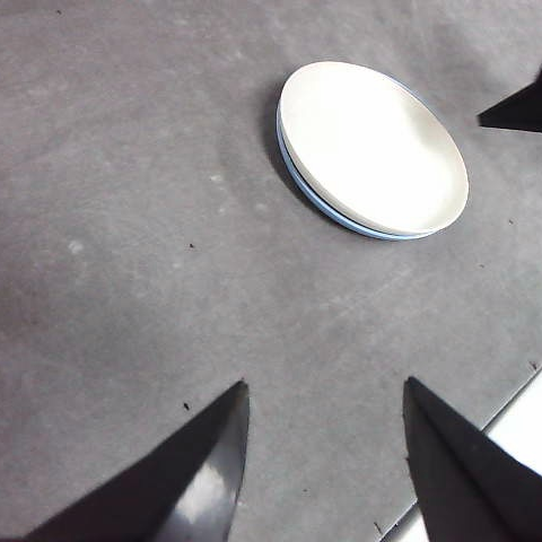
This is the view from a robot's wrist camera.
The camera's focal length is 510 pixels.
<question>Specify the displacement of the fingertips to the white plate at x=370, y=149, resolved along the gripper's left-right, up-down and forward-back axes.
A) 4.2cm right, 0.5cm up and 42.5cm forward
B) 4.2cm left, 0.5cm up and 42.5cm forward</question>
<answer>A) 4.2cm right, 0.5cm up and 42.5cm forward</answer>
